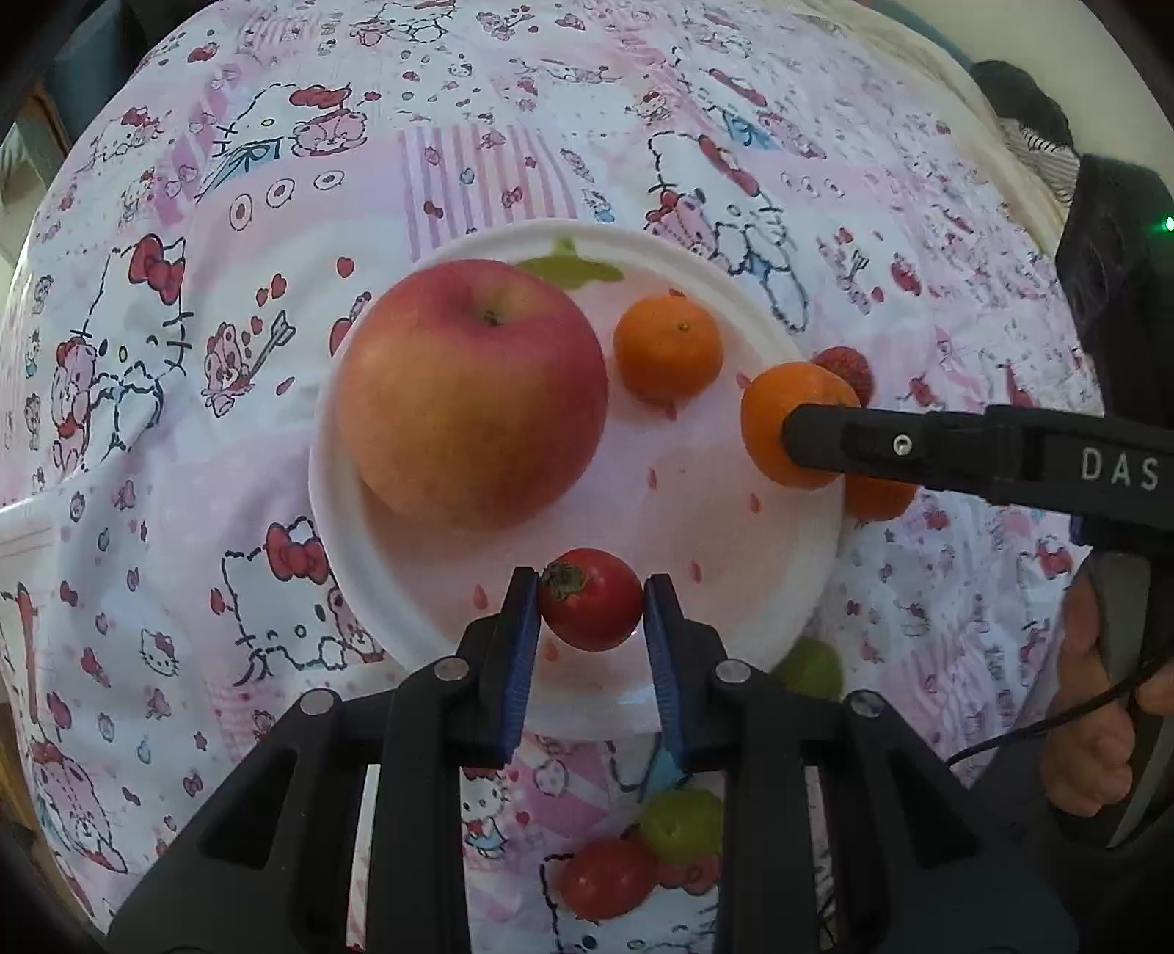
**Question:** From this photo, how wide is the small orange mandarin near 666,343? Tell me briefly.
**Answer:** Just about 4.1cm.

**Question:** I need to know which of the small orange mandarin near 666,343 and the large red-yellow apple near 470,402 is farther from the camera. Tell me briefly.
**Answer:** The small orange mandarin is farther.

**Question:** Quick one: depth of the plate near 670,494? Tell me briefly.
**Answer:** That's 17.8cm.

